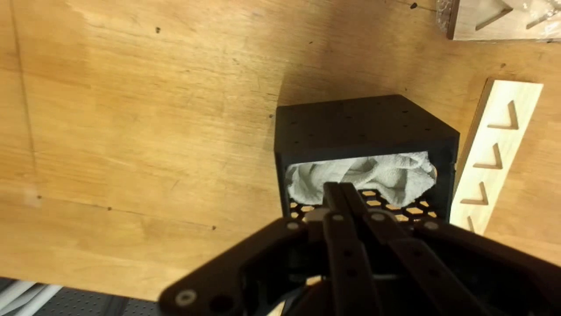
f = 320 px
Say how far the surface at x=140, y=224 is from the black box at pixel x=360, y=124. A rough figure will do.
31 cm
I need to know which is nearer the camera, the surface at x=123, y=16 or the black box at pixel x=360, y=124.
The black box at pixel x=360, y=124
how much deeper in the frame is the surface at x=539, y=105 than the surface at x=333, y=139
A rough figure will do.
12 cm
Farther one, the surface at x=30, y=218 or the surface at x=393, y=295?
The surface at x=30, y=218
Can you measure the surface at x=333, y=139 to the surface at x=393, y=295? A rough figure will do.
16 cm
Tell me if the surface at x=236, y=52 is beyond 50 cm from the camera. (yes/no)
No
